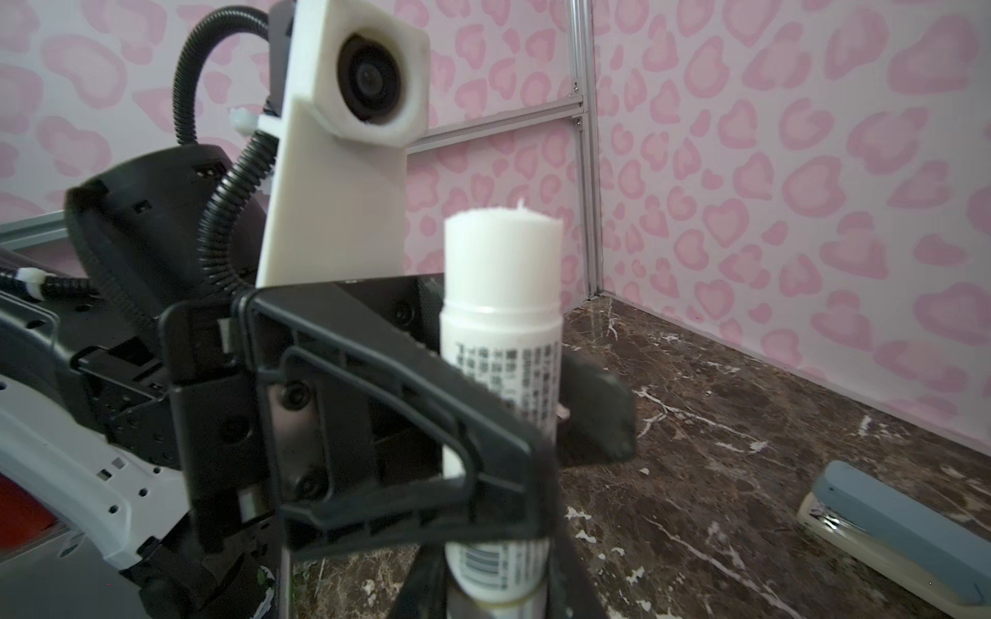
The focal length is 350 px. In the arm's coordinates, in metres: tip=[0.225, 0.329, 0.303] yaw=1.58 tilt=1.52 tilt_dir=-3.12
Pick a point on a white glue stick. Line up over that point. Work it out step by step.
White glue stick: pixel (500, 316)
Where the gripper would land: (488, 508)
Offset right in the image ≈ 0.015 m
Offset up in the image ≈ -0.003 m
Image right, in the arm's axes = (cos(yaw), sin(yaw)) = (cos(1.58), sin(1.58)) = (-0.009, 1.000)
Image up, in the arm's axes = (-sin(yaw), cos(yaw)) = (-1.000, -0.009)
Move = offset right × image right + offset up × image up = 0.015 × (-0.009, 1.000) + (-0.003) × (-1.000, -0.009) = (0.003, 0.015) m
New position = tip + move = (0.225, 0.329) + (0.003, 0.015) = (0.228, 0.344) m
Length of the move = √(0.003² + 0.015²) = 0.015 m
Lined up already (within 0.02 m)? 0.015 < 0.02, so yes
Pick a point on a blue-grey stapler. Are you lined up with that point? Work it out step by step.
Blue-grey stapler: pixel (903, 540)
Where the gripper would land: (488, 508)
Offset right in the image ≈ 0.288 m
Offset up in the image ≈ 0.098 m, after correcting for the viewing angle (in raw pixels, the point is below the landing spot)
Image right, in the arm's axes = (cos(yaw), sin(yaw)) = (cos(1.58), sin(1.58)) = (-0.009, 1.000)
Image up, in the arm's axes = (-sin(yaw), cos(yaw)) = (-1.000, -0.009)
Move = offset right × image right + offset up × image up = 0.288 × (-0.009, 1.000) + 0.098 × (-1.000, -0.009) = (-0.101, 0.287) m
New position = tip + move = (0.225, 0.329) + (-0.101, 0.287) = (0.124, 0.616) m
Length of the move = √((-0.101)² + 0.287²) = 0.304 m
Lined up (within 0.02 m)? 0.304 ≥ 0.02, so no
